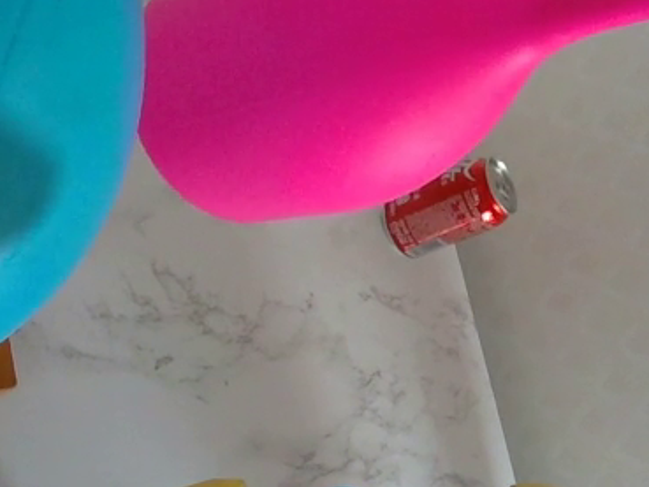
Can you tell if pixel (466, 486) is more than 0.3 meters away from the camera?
yes
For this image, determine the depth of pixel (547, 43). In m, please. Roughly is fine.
0.15
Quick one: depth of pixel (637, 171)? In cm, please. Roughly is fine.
70
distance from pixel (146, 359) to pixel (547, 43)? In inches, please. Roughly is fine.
12
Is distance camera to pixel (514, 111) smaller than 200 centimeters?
yes
